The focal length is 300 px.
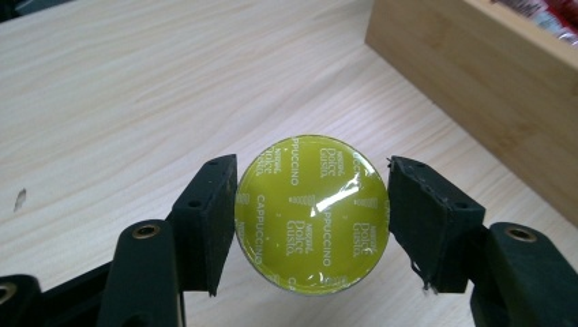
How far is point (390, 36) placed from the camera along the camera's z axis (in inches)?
9.24

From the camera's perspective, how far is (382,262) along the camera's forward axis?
168mm

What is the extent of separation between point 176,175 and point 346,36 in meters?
0.193

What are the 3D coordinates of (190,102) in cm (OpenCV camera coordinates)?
(-7.8, -4.8, 23.3)

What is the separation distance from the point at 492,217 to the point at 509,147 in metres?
0.048

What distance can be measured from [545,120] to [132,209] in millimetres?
251

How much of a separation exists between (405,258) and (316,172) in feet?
0.372

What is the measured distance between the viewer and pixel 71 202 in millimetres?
192

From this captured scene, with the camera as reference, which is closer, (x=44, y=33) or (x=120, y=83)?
(x=120, y=83)

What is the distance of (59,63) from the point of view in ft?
0.857

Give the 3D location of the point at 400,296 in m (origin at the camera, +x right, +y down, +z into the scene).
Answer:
(0.060, 0.072, 0.159)

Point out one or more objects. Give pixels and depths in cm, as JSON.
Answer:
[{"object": "capsule", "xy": [312, 213], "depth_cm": 8.4}]

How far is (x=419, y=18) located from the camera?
204 mm

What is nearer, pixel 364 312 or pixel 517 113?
pixel 364 312

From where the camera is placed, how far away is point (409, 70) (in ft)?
0.768

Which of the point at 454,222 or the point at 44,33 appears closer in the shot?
the point at 454,222

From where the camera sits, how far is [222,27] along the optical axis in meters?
0.281

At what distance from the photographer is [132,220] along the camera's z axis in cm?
18.5
